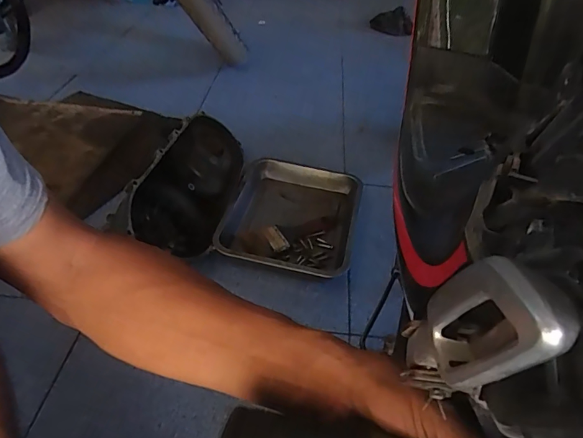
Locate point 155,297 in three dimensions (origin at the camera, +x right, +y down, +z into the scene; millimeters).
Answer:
(-101, 58, 313)

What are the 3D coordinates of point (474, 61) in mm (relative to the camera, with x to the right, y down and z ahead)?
(287, -247, 665)

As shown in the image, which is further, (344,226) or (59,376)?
(344,226)

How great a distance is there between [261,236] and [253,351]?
0.528m

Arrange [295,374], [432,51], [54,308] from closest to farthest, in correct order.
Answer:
1. [295,374]
2. [54,308]
3. [432,51]

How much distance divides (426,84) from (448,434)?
59.9cm

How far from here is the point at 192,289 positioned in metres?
0.315

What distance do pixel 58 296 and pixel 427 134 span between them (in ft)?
1.553

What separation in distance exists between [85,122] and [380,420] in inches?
43.99

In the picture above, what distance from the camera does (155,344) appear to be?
0.305 meters

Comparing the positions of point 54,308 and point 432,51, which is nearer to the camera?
point 54,308

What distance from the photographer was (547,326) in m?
0.091

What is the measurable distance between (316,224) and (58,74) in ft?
3.531

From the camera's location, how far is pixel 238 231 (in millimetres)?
819

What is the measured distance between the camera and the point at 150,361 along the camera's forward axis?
1.036 ft

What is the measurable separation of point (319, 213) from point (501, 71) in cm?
42.9

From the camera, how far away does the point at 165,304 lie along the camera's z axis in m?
0.310

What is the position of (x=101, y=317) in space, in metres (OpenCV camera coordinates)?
(-0.144, 0.075, 0.321)

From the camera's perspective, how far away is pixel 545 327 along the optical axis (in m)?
0.091

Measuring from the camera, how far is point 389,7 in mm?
2167

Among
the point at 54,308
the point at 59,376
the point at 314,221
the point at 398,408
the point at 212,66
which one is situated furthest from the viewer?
the point at 212,66

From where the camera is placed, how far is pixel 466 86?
0.662 metres

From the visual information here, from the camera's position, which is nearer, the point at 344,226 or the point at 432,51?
the point at 432,51
